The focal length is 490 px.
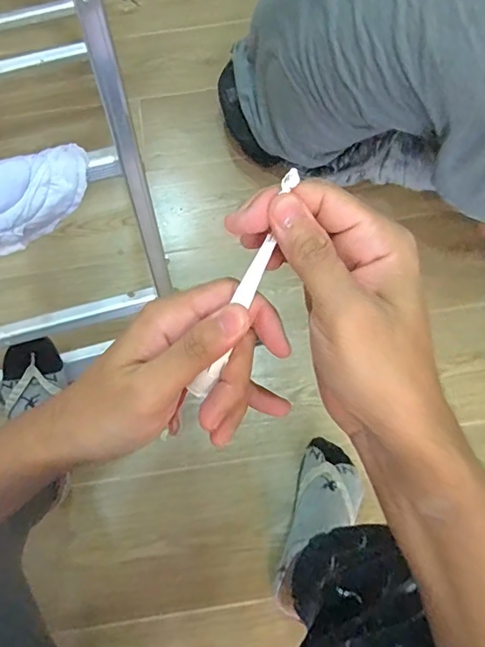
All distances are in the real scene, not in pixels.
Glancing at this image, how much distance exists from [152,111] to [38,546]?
2.928 ft

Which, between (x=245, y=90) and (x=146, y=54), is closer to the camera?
(x=245, y=90)

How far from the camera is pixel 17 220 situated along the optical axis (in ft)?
1.608

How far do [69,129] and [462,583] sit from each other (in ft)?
3.671

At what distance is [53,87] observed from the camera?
102.0cm

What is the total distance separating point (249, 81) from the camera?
3.048 feet

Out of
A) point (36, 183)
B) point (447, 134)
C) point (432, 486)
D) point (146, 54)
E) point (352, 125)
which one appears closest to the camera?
point (432, 486)

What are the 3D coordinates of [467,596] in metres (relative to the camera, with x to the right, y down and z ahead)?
(0.105, 0.127, 0.265)

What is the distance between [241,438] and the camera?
855 mm

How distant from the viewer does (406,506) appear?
26.8 centimetres

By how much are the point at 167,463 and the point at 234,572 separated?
0.617 ft

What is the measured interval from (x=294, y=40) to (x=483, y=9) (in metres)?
0.263

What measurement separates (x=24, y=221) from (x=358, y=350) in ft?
1.352

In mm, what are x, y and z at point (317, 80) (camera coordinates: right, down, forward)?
(113, -367, 711)

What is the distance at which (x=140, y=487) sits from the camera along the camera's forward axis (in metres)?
0.825

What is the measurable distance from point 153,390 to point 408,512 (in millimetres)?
141

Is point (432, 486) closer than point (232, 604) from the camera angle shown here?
Yes

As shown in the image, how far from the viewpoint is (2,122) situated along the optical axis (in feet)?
3.332

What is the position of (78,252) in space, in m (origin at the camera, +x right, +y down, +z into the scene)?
(-0.336, -0.147, 0.966)

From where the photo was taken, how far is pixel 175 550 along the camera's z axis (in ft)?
2.675

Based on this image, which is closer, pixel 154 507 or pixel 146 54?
pixel 154 507

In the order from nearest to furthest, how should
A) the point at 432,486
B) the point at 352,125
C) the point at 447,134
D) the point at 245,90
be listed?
the point at 432,486 < the point at 447,134 < the point at 352,125 < the point at 245,90

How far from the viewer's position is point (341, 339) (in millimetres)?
219
